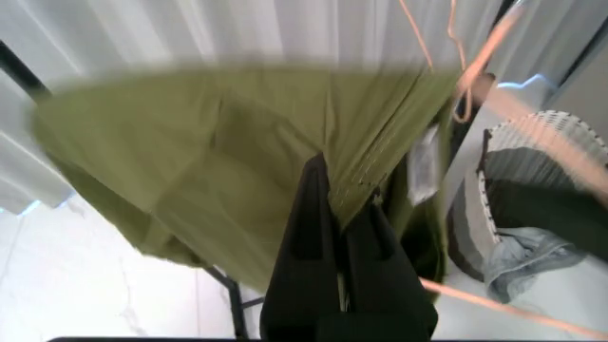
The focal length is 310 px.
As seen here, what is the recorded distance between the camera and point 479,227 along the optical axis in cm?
79.0

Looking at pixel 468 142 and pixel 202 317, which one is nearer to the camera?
pixel 202 317

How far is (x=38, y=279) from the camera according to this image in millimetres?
1241

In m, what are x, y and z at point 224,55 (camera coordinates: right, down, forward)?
(-0.272, -0.411, 1.079)

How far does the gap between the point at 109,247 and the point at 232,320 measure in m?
0.640

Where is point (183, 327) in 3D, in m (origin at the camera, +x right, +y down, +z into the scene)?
(-0.423, 0.557, 1.093)

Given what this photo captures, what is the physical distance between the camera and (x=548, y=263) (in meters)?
0.640

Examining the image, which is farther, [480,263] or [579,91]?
[579,91]

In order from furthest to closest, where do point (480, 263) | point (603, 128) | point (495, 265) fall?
point (603, 128)
point (480, 263)
point (495, 265)

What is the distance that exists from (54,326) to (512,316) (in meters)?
1.626

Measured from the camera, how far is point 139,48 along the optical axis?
100.9cm

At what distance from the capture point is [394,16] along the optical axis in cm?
110.5

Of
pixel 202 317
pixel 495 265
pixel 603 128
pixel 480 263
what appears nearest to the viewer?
pixel 495 265

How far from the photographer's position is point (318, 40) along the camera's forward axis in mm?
1133

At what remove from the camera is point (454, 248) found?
1.043 meters

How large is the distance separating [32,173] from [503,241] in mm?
1699

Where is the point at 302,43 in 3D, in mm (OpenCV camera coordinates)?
(2, -475, 1130)

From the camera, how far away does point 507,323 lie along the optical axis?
99.3cm

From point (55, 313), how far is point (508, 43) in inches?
84.07

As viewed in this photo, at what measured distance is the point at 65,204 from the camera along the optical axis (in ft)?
4.670

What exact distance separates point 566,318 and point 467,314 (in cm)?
30.2

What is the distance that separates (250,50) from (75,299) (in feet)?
3.832

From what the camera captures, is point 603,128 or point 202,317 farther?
point 603,128
